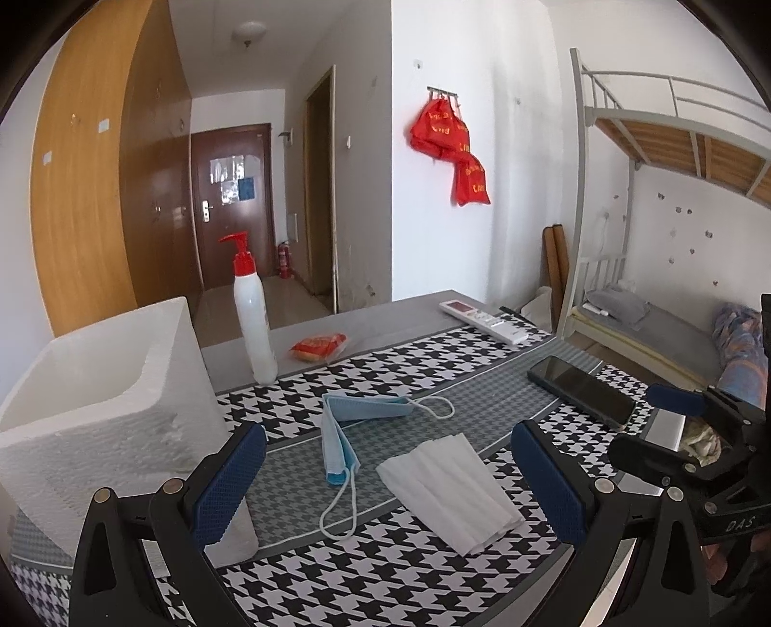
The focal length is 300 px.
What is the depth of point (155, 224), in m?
1.331
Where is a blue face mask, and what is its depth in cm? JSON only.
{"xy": [331, 436], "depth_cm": 26.0}
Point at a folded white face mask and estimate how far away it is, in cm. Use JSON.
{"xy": [447, 490], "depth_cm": 22.6}
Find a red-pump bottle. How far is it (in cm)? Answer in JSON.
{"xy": [253, 313], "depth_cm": 33.1}
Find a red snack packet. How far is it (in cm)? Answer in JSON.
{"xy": [318, 347], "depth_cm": 42.1}
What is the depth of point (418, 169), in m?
1.299
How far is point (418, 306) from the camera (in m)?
0.613
